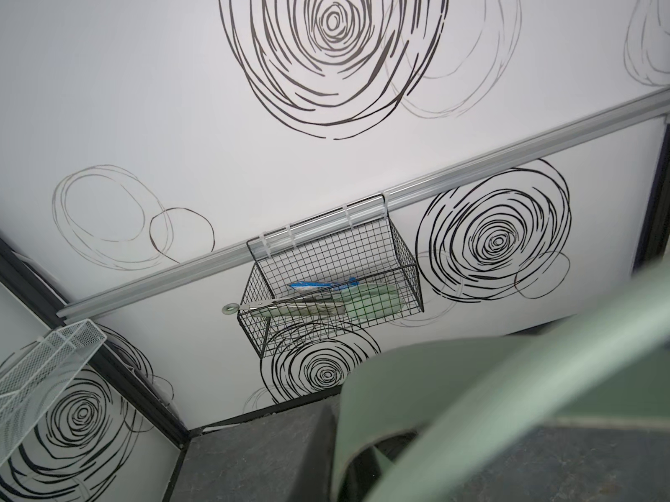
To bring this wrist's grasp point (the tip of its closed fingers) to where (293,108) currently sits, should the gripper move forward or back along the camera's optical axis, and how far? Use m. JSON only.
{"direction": "forward", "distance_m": 0.358}

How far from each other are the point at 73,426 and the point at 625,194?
117.4cm

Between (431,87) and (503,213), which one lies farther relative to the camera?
(503,213)

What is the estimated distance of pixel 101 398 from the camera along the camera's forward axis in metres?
0.618

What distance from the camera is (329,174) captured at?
50.2cm

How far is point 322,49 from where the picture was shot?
41.8 cm

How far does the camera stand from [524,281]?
2.084 feet

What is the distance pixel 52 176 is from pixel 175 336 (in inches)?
14.59

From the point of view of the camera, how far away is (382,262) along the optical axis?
565 millimetres

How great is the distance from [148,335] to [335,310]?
51.1 cm

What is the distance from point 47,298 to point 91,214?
19.3cm

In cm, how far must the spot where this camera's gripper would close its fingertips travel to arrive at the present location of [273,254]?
45.1

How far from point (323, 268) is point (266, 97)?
0.969ft

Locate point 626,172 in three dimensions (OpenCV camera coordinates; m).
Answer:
(0.558, -0.141, 0.530)

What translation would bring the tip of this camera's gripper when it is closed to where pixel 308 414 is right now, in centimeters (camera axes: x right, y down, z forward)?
(-6.4, 32.0, 58.5)

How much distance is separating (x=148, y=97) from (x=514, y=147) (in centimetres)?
59.5

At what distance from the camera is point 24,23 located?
385 millimetres

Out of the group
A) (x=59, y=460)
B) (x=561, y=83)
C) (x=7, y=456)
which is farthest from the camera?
(x=59, y=460)

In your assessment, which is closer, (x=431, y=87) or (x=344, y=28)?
(x=344, y=28)

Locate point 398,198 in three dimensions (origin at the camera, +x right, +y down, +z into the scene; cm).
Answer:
(11.5, -8.8, 50.2)

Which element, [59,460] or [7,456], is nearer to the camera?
[7,456]

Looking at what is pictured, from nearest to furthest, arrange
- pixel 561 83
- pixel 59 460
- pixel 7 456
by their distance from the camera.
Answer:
pixel 7 456 < pixel 561 83 < pixel 59 460

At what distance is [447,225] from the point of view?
569mm

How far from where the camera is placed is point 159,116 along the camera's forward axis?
447 millimetres

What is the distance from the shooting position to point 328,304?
41.0 cm

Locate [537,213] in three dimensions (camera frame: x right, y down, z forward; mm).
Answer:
(413, -70, 564)

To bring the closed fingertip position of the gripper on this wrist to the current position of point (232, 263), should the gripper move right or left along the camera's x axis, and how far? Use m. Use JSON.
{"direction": "left", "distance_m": 0.194}
